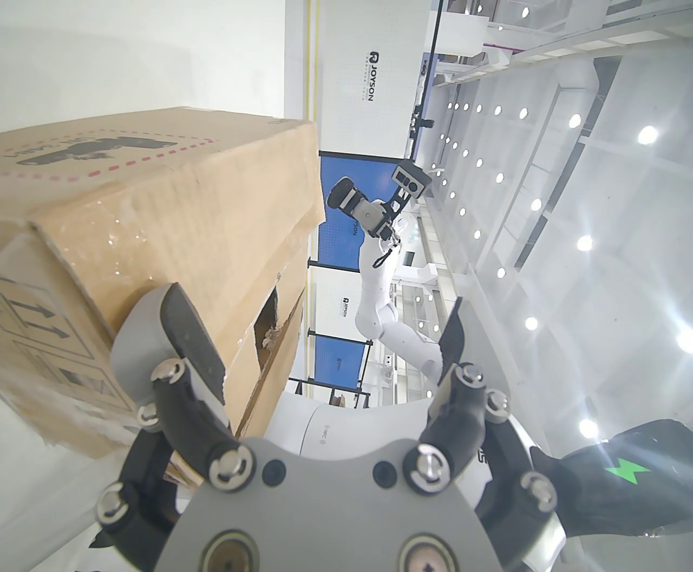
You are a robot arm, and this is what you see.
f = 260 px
> Given point <607, 310> and point <146, 312>, return the one farther from the camera.
Point <607, 310>
> Tell me how far into the scene point <423, 298> sits, measured from the camera.
653 centimeters
> Give the depth of point <198, 423> relative to the camera.
7 centimeters
> Checking: how far is point <146, 312> from point <335, 324>?
411 centimeters
> which one is more distant point <335, 324> or point <194, 444>
Point <335, 324>
> Less than 260 centimeters from the camera: is that where point <450, 277> is?
No
> I'm wondering how far point <194, 444> is from point <450, 277>.
706 centimeters
